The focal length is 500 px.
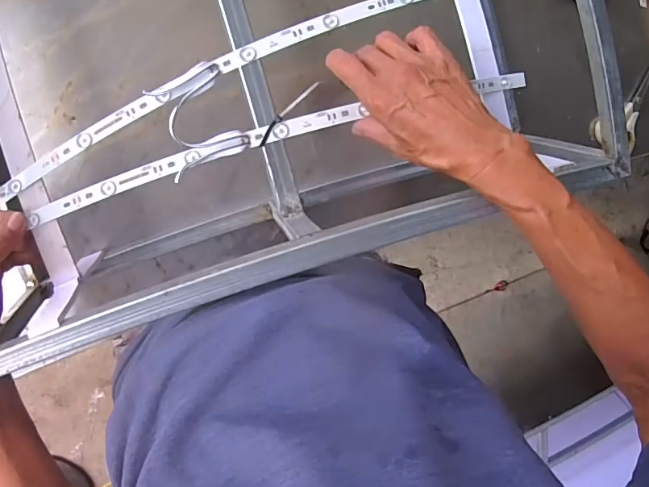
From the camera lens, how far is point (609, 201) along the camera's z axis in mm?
1532

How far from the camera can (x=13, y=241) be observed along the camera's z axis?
14.59 inches

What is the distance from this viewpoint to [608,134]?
395 mm

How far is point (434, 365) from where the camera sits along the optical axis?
311mm

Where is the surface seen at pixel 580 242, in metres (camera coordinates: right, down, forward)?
(0.184, -0.007, 0.324)

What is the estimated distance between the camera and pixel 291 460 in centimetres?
23.7

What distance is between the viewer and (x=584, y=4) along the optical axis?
35.8 cm

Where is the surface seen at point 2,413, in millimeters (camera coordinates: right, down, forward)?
(-279, 135, 343)

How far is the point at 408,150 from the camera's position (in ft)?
1.206

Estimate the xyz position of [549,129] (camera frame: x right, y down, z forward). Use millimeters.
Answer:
(277, -151, 563)

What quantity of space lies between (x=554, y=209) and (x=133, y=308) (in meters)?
0.310

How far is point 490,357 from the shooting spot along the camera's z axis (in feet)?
5.332

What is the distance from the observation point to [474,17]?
0.437 metres
